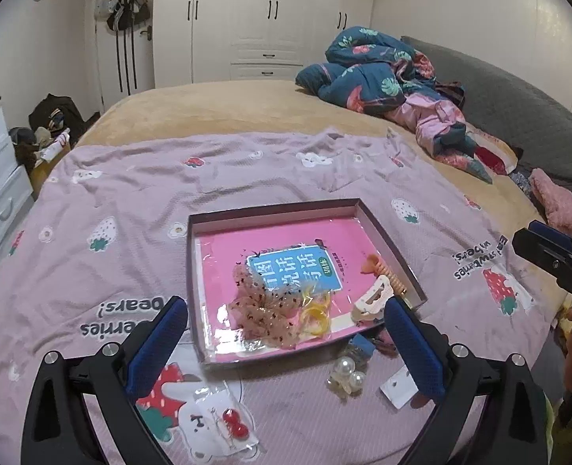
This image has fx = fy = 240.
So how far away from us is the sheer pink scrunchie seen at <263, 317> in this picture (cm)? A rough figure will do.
27 centimetres
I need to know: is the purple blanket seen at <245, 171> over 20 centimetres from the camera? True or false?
true
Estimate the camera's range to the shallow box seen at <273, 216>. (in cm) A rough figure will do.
40 centimetres
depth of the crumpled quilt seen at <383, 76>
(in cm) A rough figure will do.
93 centimetres
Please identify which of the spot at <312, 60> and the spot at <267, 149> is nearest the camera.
the spot at <267, 149>
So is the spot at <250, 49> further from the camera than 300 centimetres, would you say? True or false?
false
